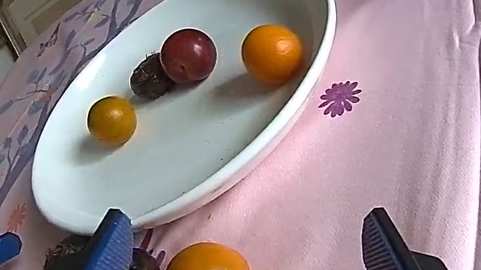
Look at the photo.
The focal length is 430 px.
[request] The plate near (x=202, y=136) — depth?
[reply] 0.271 m
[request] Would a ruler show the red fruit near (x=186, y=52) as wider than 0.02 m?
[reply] yes
